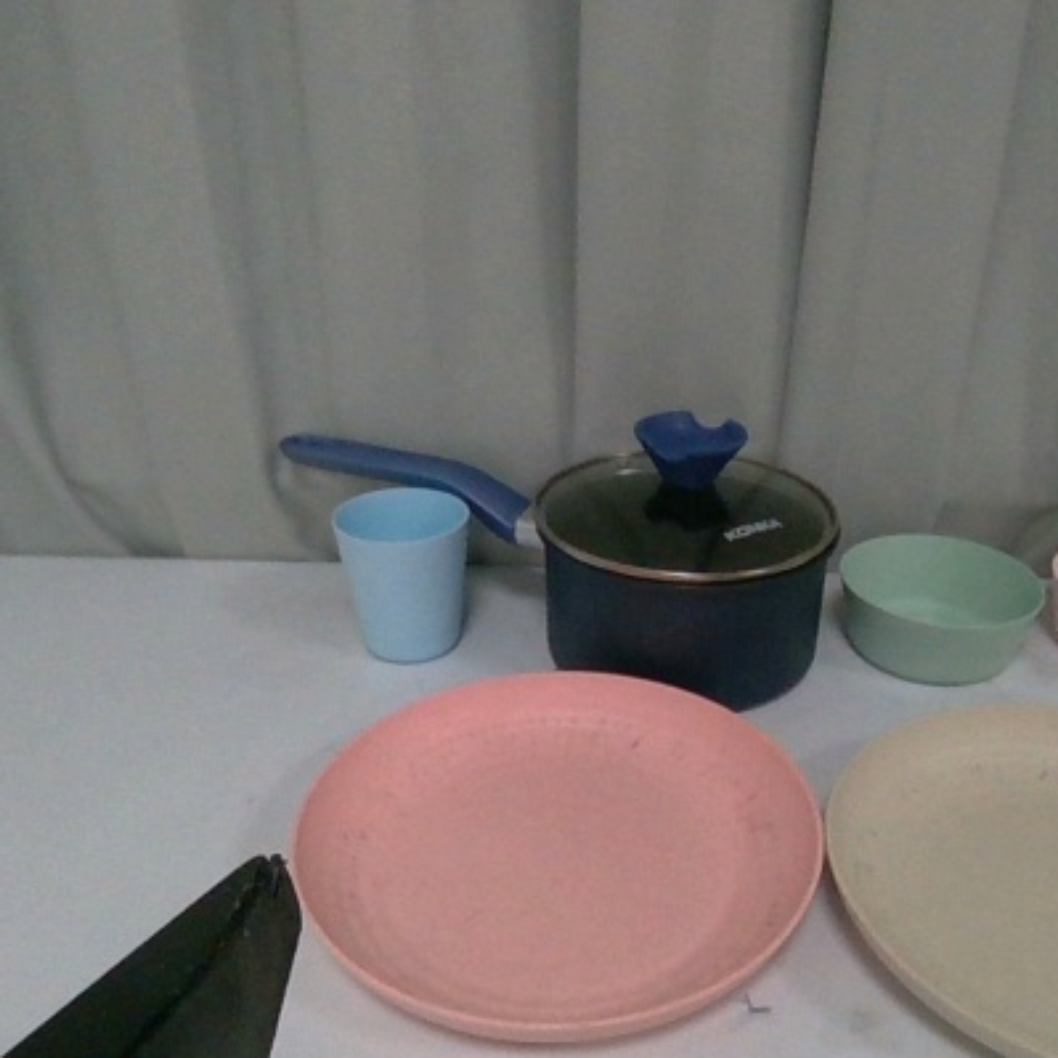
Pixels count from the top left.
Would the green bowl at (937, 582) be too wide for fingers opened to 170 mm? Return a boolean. False
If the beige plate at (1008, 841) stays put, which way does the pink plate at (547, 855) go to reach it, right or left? Right
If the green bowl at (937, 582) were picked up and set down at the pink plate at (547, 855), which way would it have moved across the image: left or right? Left
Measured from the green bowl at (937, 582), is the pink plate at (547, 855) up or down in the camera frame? Down
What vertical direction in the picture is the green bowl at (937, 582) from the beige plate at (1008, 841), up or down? Up
